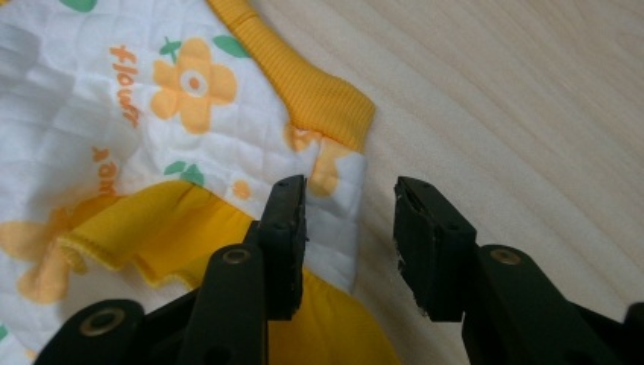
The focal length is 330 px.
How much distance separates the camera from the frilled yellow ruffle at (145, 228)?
~3.7 inches.
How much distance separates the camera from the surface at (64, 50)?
~4.2 inches.
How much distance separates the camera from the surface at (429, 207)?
~3.1 inches.
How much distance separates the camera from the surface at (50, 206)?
~3.3 inches.
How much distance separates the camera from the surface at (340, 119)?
~4.3 inches.
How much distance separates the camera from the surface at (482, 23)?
~5.1 inches.
